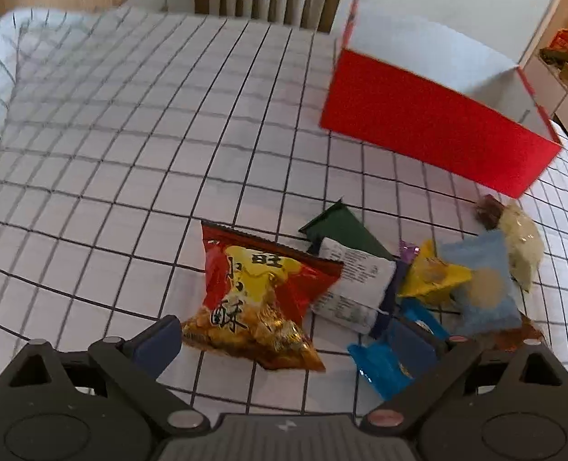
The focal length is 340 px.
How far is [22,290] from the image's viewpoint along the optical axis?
22.2 cm

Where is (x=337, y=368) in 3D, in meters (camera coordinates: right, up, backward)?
(0.040, -0.102, -0.234)

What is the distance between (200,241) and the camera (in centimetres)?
27.5

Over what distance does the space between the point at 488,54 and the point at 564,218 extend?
0.900 ft

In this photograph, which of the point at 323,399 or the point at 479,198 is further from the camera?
the point at 479,198

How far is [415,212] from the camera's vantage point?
1.078ft

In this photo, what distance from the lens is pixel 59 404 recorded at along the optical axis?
54 mm

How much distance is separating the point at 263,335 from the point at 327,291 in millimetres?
73

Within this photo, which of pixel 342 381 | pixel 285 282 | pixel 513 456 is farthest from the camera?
pixel 342 381

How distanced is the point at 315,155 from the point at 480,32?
1.15m

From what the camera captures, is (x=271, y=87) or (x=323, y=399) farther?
(x=271, y=87)

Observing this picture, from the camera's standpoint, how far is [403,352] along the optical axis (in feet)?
0.38

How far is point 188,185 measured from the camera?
30.4 centimetres

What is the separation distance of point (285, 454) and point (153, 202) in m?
0.27

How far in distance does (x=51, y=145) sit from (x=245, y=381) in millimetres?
322

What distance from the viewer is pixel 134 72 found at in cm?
39.4

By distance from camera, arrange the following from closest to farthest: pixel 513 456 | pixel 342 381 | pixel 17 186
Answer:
1. pixel 513 456
2. pixel 342 381
3. pixel 17 186

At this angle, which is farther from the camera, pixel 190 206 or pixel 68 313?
pixel 190 206

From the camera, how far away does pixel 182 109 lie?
1.187 ft

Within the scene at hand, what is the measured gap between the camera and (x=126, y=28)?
467 millimetres

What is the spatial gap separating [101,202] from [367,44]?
1.408 feet

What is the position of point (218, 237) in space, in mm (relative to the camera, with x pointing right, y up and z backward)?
(-48, -5, -244)

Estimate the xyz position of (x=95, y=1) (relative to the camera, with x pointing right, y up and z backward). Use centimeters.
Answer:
(-35.7, 43.7, -46.3)
